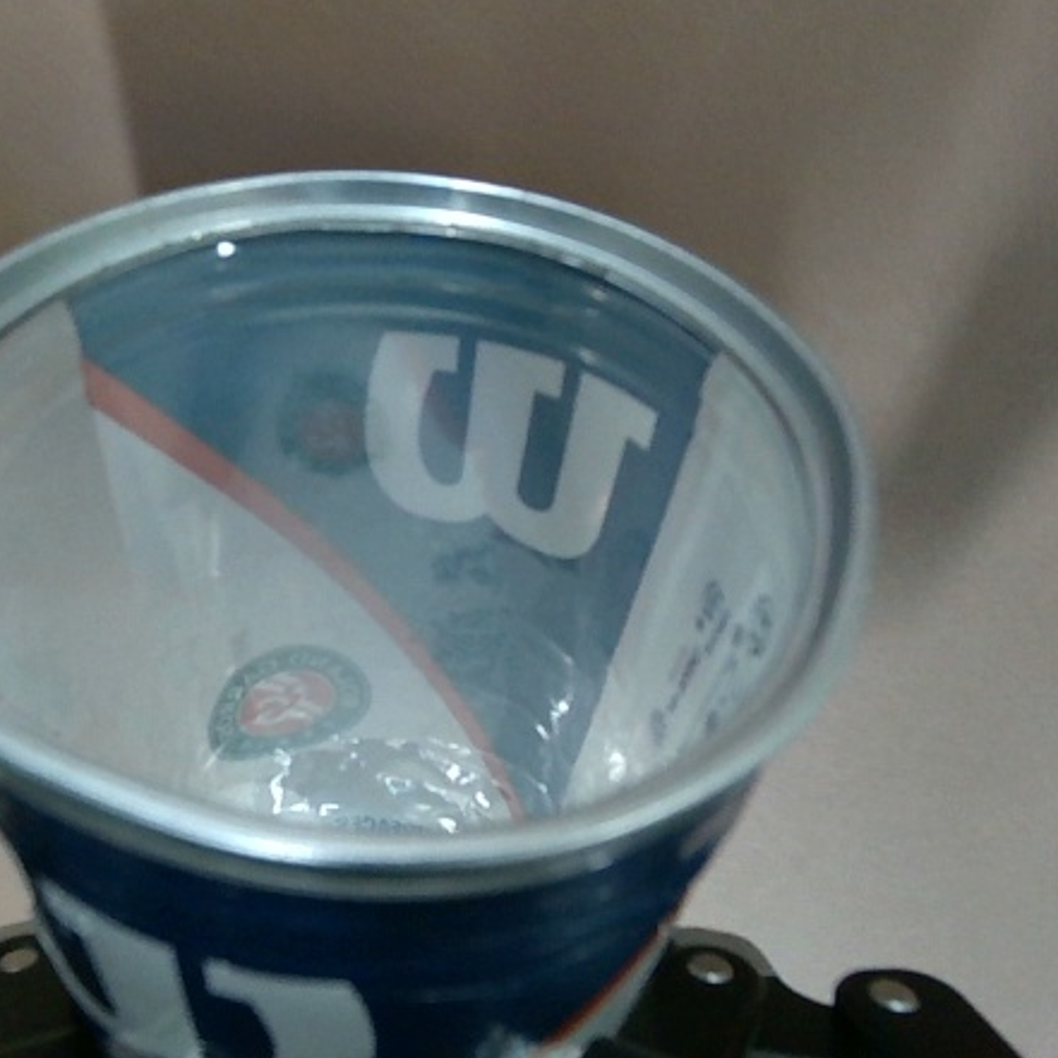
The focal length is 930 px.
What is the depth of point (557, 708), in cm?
14.6
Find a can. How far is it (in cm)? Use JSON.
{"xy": [356, 557], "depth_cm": 13.8}
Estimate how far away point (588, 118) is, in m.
0.101
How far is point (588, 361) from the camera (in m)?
0.114
